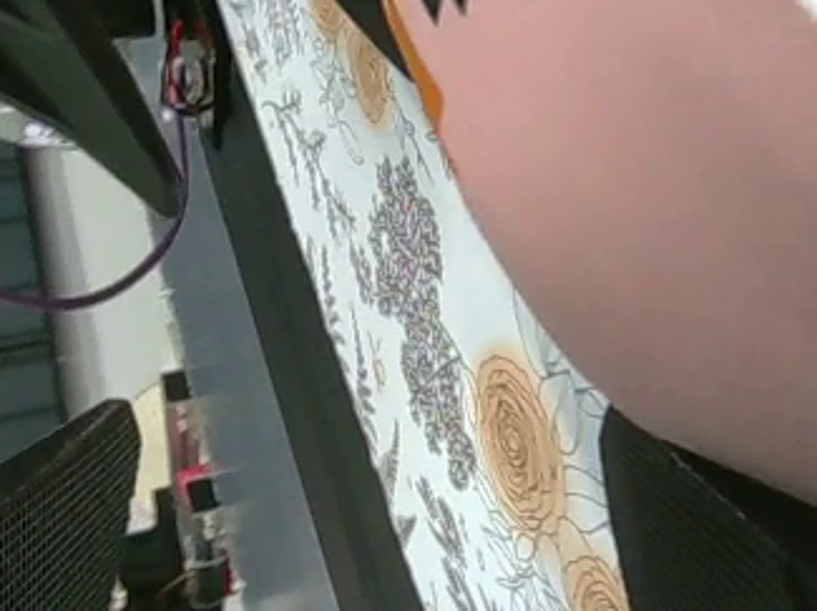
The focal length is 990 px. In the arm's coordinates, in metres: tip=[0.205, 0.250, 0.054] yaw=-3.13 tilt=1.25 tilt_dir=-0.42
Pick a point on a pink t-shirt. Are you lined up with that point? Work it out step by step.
Pink t-shirt: at (793, 26)
Going straight down, the gripper lands at: (448, 401)
Gap right in the picture ≈ 0.058 m
Gap up in the picture ≈ 0.068 m
Picture right, in the arm's axes = (cos(yaw), sin(yaw)) = (cos(-3.13), sin(-3.13)) = (-1.000, -0.012)
Picture up, in the arm's axes = (-sin(yaw), cos(yaw)) = (0.012, -1.000)
Move = gap right × picture right + gap up × picture up = 0.058 × (-1.000, -0.012) + 0.068 × (0.012, -1.000) = (-0.057, -0.069) m
Goal = tip + move = (0.205, 0.250) + (-0.057, -0.069) = (0.148, 0.181) m
Length of the move = √((-0.057)² + (-0.069)²) = 0.089 m
Lined up (within 0.02 m)? 0.089 ≥ 0.02, so no
